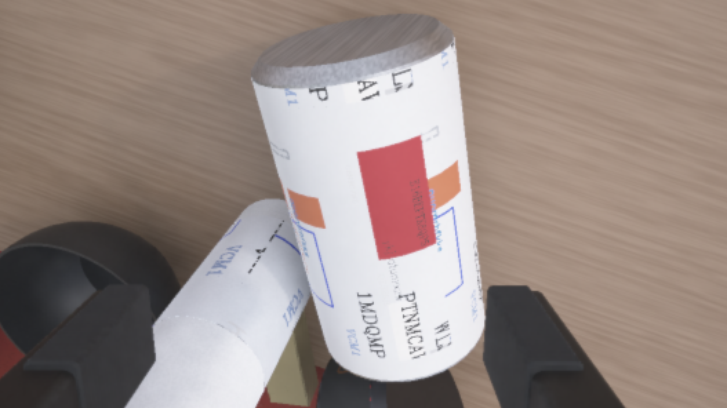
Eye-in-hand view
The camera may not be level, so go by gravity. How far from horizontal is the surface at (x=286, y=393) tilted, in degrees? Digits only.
0
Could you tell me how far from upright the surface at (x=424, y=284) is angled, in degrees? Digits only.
57
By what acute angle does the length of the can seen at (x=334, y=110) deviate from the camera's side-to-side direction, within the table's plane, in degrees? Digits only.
79
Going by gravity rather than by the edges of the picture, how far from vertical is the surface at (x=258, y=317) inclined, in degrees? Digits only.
0
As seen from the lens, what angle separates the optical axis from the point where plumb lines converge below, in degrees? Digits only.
33
